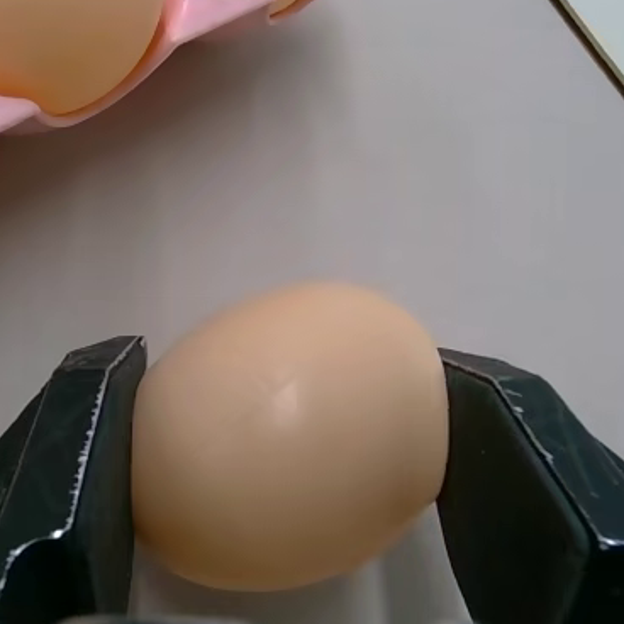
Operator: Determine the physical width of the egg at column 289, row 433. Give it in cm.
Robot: approximately 3.9 cm
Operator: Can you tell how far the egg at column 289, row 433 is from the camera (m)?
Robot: approximately 0.075 m
